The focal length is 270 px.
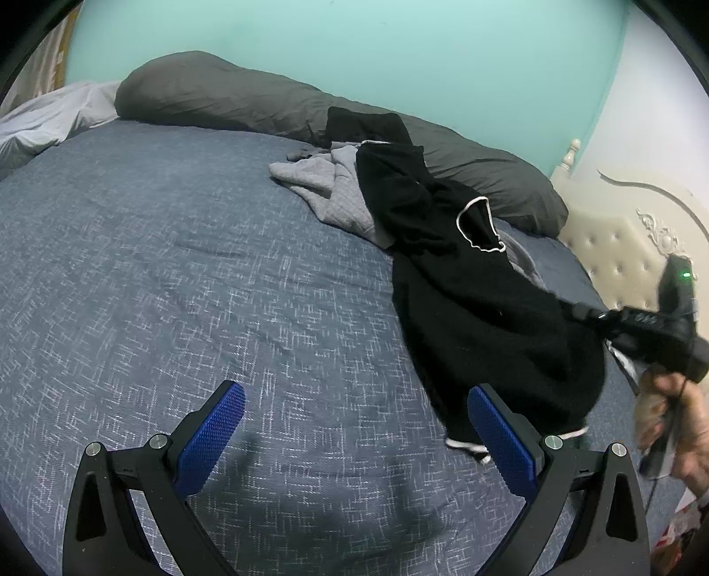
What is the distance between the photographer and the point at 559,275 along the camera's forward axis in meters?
0.750

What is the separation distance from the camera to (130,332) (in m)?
0.163

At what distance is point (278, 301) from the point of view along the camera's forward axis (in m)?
0.255

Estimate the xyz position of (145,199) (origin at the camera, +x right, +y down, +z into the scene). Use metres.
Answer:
(-0.304, -0.149, 0.287)

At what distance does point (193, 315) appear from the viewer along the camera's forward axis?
20.3cm

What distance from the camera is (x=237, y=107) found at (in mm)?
567

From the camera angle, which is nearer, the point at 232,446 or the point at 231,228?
the point at 232,446

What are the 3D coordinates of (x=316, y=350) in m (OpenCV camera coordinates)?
(-0.033, 0.041, 0.231)

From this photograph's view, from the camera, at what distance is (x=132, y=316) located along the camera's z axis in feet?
0.567

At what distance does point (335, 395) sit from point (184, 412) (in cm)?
11.6

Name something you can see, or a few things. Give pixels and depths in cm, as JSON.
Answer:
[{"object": "grey garment", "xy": [330, 191], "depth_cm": 41.8}]

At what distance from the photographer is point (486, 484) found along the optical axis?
7.39 inches

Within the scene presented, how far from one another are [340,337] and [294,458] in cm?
11.9

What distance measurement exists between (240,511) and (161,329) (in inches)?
5.87

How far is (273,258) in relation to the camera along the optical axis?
29.6 centimetres

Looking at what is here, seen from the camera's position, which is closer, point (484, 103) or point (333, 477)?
point (333, 477)

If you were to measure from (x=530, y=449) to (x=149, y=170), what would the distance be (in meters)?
0.590

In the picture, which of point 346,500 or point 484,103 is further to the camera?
point 484,103
